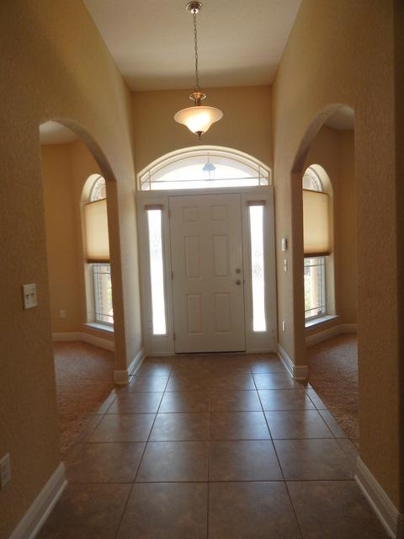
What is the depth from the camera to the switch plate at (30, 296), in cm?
168.9
